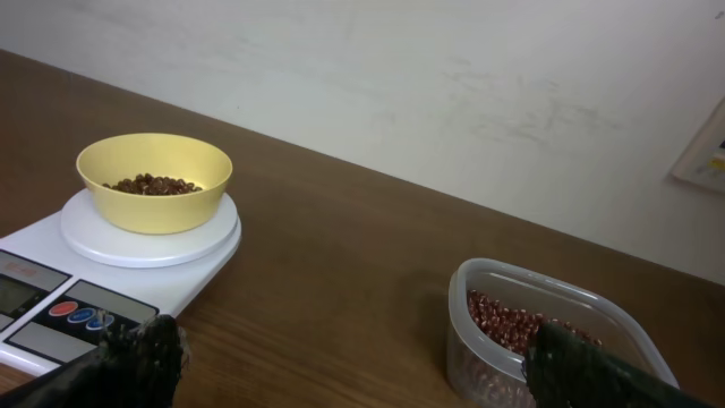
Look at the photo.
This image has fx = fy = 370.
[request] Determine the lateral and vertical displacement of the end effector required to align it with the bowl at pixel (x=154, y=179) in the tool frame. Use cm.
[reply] left: 20.2, down: 5.6
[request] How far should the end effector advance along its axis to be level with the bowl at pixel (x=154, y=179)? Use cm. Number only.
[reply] 26.1
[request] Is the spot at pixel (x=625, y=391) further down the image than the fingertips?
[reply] yes
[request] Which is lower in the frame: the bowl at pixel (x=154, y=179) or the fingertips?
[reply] the fingertips
